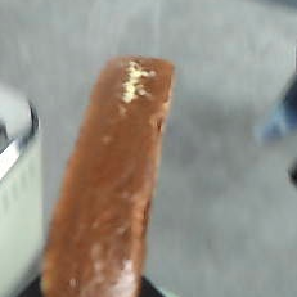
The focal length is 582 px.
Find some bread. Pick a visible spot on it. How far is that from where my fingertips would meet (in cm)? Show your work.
Where the fingertips would meet: pixel (88, 275), depth ≈ 13.3 cm
Bread: pixel (106, 222), depth ≈ 9.6 cm
Ahead = object depth − fingertip depth = 9.6 − 13.3 = -3.7 cm
Right of the fingertips ≈ 0.3 cm
Down from the fingertips ≈ -1.6 cm
Straight-line distance = √(ahead² + right² + down²) = √((-3.7)² + 0.3² + (-1.6)²) = 4.0 cm
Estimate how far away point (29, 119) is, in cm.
47.0
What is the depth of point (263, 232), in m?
0.631
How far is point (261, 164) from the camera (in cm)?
70.4
